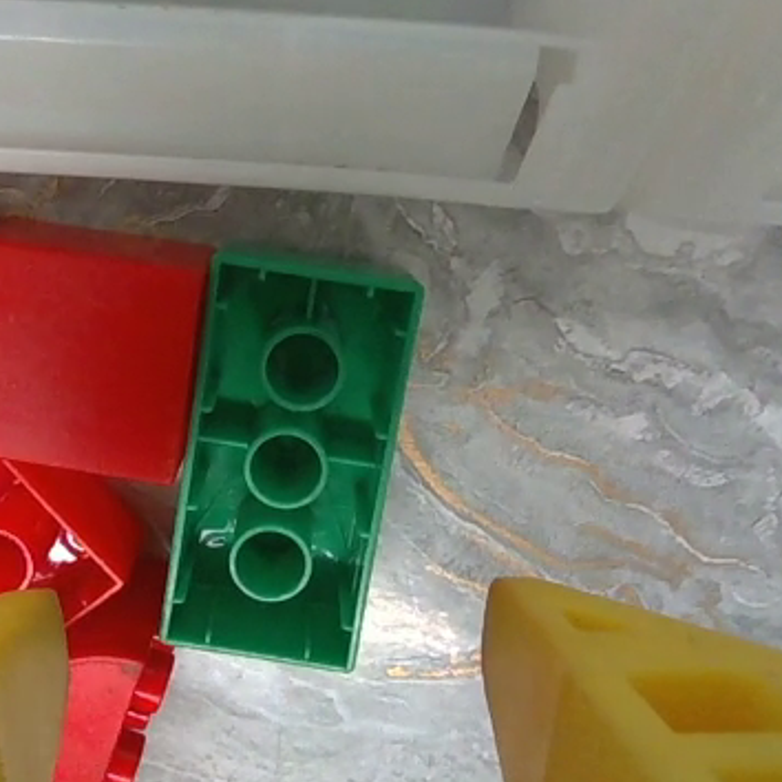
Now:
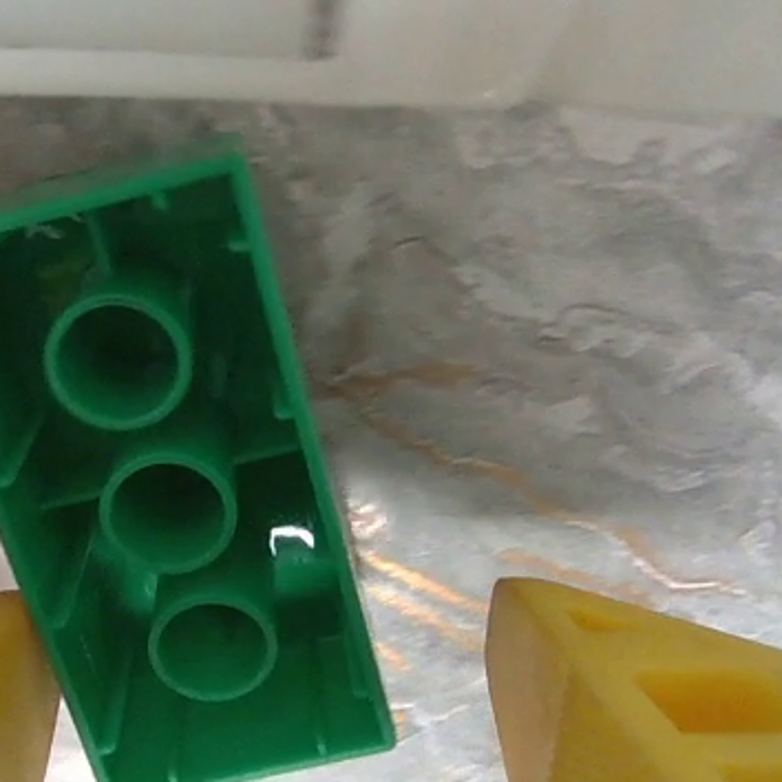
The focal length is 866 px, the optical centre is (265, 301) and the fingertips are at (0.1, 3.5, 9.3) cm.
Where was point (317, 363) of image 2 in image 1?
[458, 379]
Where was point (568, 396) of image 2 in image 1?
[630, 412]
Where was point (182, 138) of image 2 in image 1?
[383, 227]
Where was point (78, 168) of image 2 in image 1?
[317, 244]
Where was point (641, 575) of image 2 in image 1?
[682, 549]
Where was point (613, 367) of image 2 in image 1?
[661, 393]
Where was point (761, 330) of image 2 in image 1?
[763, 373]
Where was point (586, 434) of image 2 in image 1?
[642, 440]
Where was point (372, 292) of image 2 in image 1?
[499, 332]
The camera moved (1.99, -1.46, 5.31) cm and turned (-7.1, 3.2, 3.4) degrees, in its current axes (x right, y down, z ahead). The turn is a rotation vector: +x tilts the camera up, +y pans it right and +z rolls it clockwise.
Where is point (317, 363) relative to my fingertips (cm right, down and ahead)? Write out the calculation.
Match in image 1: (458, 379)
Lens distortion: small
Corrected for the turn = (458, 379) rotated by (7.1, -3.2, -3.4) degrees = (408, 261)
Disparity in y = 261 − 363 = -102 px
Pixels from centre = 261 − 301 = -40 px
Depth = (focal length × move down − pixels from centre × move ahead) ÷ disparity = (866 × (-1.46) − (-40) × 5.31) ÷ (-102) = (-1264.36 − (-212.4)) ÷ (-102) = -1051.96 ÷ (-102) = 10.3 cm
Right of the camera = (x − centre x) × depth ÷ focal length = (317 − 265) × 10.3 ÷ 866 = 0.6 cm
Down from the camera = (y − centre y) × depth ÷ focal length = (363 − 301) × 10.3 ÷ 866 = 0.7 cm
From the fingertips = (right, down, depth) − fingertips = (0.6, 0.7, 10.3) − (0.1, 3.5, 9.3) = (0.5, -2.8, 1.0) cm
Between the fingers? no
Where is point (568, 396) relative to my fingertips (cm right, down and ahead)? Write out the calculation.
Match in image 1: (630, 412)
Lens distortion: small
Corrected for the turn = (630, 412) rotated by (7.1, -3.2, -3.4) degrees = (575, 283)
Disparity in y = 283 − 396 = -113 px
Pixels from centre = 283 − 301 = -18 px
Depth = (focal length × move down − pixels from centre × move ahead) ÷ disparity = (866 × (-1.46) − (-18) × 5.31) ÷ (-113) = (-1264.36 − (-95.58)) ÷ (-113) = -1168.78 ÷ (-113) = 10.3 cm
Right of the camera = (x − centre x) × depth ÷ focal length = (568 − 265) × 10.3 ÷ 866 = 3.6 cm
Down from the camera = (y − centre y) × depth ÷ focal length = (396 − 301) × 10.3 ÷ 866 = 1.1 cm
From the fingertips = (right, down, depth) − fingertips = (3.6, 1.1, 10.3) − (0.1, 3.5, 9.3) = (3.5, -2.4, 1.0) cm
Between the fingers? no
